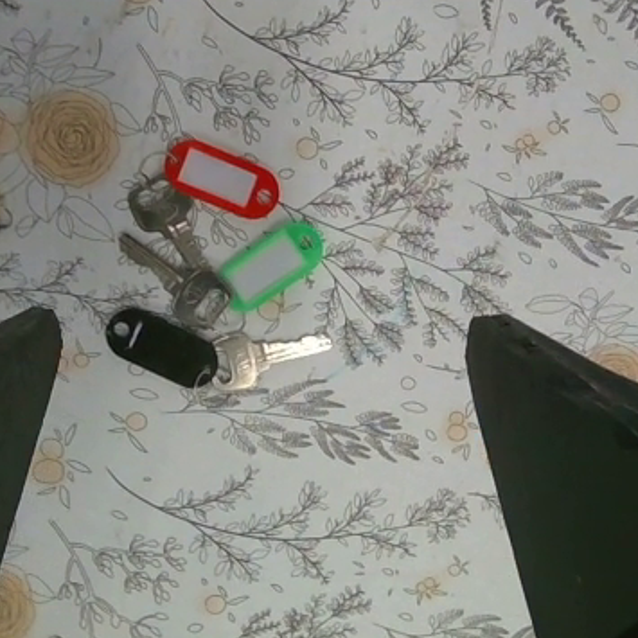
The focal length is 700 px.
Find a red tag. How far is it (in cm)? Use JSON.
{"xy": [223, 178], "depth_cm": 28.6}
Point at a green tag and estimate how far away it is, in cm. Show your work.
Pixel: (274, 261)
Edges: (230, 290), (319, 234)
Size in the image = sqrt((319 - 230)^2 + (290 - 234)^2) = 105 px
Physical size: about 4.4 cm
Depth = focal length * physical size / size in the image = 700 * 4.4 / 105 = 29.3 cm
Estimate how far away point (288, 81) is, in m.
0.289
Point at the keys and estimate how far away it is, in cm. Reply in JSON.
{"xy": [203, 272], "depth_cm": 28.9}
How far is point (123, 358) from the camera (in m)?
0.288
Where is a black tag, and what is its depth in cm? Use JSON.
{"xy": [162, 345], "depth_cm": 28.8}
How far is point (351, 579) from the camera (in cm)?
31.0
